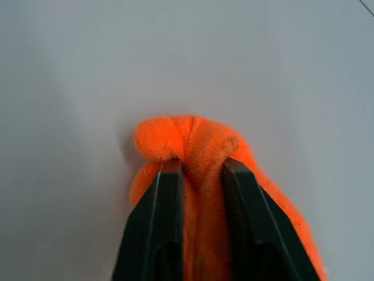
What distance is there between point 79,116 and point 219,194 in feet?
0.264

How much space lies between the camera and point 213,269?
0.237 feet

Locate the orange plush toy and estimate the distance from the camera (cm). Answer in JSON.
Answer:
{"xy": [192, 141], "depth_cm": 9.4}

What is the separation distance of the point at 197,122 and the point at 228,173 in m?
0.030

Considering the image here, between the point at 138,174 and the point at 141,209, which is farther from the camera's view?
the point at 138,174

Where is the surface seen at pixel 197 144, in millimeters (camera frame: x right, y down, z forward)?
(5, 2, 93)

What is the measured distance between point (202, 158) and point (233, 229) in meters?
0.029

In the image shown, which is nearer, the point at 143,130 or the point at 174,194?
the point at 174,194

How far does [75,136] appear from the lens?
11.3cm

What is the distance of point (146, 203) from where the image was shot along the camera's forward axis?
2.60 inches

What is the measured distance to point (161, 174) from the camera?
0.075 metres

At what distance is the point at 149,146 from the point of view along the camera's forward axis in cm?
9.3

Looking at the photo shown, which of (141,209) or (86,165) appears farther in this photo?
(86,165)

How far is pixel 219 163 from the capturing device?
0.086m

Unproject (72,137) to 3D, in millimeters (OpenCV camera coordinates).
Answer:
(-55, -1, 112)

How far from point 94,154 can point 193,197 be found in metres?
0.057

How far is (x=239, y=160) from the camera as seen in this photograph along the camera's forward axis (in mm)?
100

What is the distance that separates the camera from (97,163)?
0.113m
